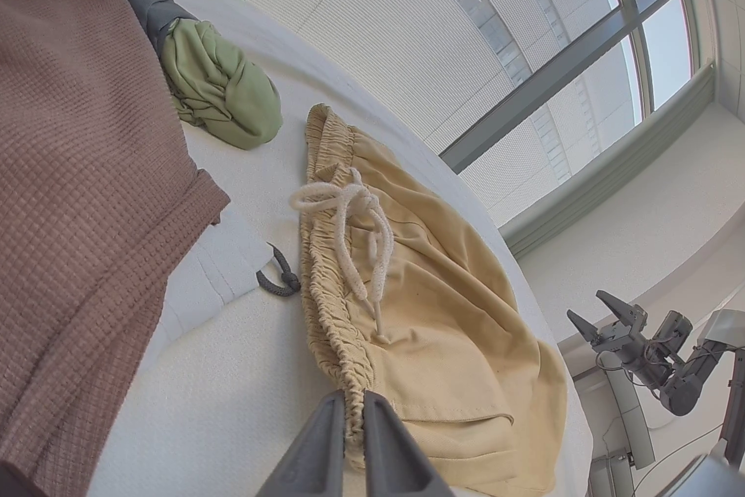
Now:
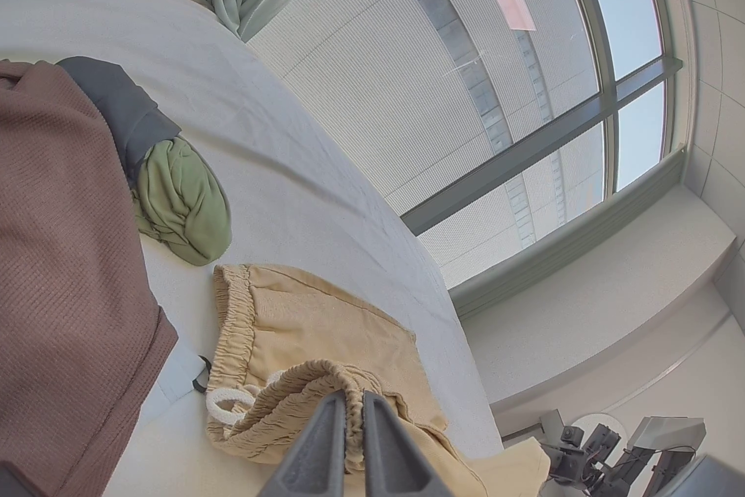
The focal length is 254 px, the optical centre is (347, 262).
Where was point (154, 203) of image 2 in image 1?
[184, 72]
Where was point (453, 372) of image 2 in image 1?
[518, 309]
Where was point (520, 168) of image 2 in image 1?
[547, 97]
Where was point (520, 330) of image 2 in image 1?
[567, 272]
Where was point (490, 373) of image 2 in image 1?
[540, 320]
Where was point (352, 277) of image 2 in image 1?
hidden
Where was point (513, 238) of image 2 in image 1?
[549, 175]
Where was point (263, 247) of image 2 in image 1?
hidden
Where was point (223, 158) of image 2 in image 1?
hidden
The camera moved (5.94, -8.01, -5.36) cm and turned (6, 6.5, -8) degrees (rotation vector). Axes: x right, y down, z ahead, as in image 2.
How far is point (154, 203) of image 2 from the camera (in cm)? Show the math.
In image 1: (184, 72)
Lens distortion: too large to triangulate
Depth by eye ~ 18.1 cm
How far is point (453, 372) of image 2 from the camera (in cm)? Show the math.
In image 1: (518, 309)
Lens distortion: too large to triangulate
Depth by eye ~ 74.0 cm
